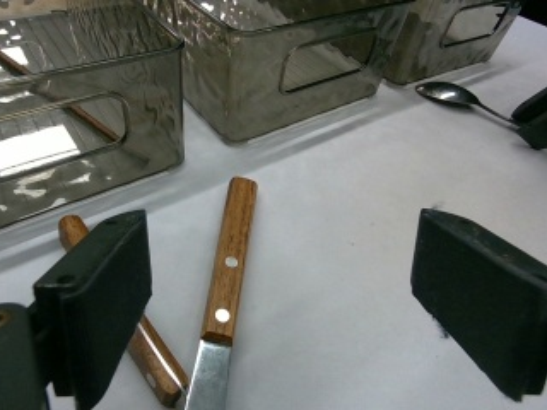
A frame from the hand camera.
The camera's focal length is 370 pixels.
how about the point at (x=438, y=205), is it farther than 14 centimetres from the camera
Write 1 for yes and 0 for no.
1

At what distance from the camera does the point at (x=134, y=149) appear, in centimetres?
19.4 centimetres.

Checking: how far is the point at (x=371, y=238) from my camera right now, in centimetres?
21.1 centimetres.

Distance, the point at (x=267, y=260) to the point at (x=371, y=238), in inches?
2.4 inches.

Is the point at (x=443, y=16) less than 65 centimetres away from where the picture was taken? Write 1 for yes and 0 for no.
1

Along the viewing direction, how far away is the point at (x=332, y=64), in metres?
0.341 metres.

